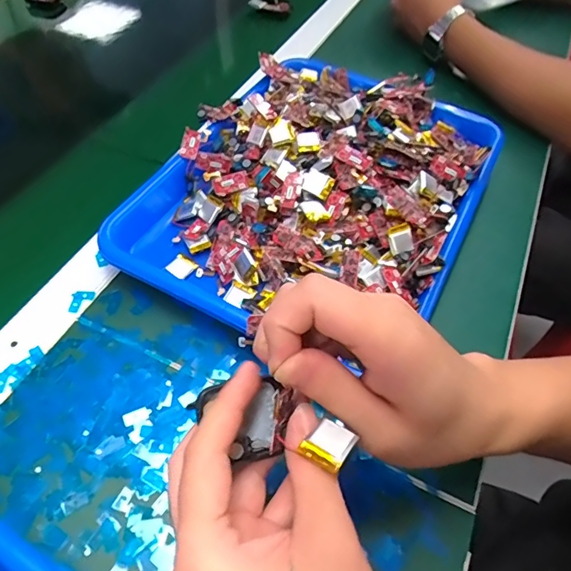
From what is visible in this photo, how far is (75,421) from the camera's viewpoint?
0.998 ft

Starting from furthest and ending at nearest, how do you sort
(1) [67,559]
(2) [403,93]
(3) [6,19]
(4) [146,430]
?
(3) [6,19]
(2) [403,93]
(4) [146,430]
(1) [67,559]

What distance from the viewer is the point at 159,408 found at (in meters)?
0.311

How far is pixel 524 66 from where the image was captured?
1.693 feet

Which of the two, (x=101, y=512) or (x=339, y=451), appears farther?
(x=101, y=512)

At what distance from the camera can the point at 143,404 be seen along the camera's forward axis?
31.2cm

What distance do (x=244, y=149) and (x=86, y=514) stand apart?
29.9 centimetres

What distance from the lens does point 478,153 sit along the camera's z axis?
1.433 feet

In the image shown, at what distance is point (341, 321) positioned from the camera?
19.0 cm

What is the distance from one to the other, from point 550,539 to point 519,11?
0.762 meters

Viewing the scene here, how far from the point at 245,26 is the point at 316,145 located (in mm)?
919

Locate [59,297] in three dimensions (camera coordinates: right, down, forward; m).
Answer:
(-0.172, 0.009, 0.358)

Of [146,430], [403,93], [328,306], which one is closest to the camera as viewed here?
[328,306]

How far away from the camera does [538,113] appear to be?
56.1 cm

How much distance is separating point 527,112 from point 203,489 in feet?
1.940

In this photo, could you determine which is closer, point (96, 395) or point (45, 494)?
point (45, 494)

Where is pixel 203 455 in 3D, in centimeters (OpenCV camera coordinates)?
(-3.2, 6.7, 18.5)

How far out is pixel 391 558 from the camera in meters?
0.272

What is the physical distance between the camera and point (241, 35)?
1.168 meters

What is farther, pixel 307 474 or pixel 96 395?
pixel 96 395

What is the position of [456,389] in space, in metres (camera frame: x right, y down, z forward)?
(0.074, 0.045, 0.203)

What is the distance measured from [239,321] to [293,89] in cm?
28.8
